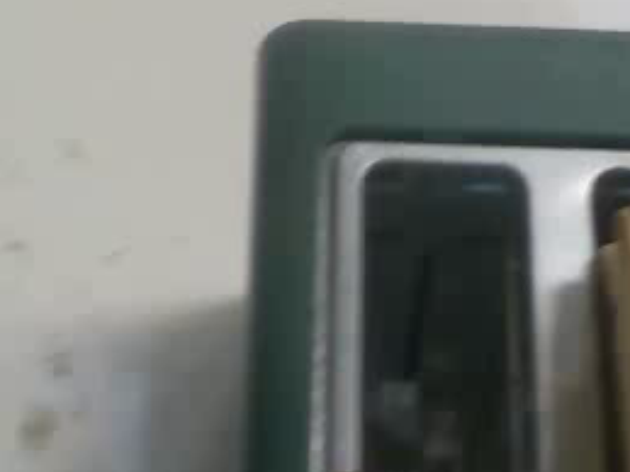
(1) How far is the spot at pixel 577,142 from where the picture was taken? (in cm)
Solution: 30.7
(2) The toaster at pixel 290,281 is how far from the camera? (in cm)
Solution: 30.0
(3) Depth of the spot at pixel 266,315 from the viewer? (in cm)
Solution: 29.9
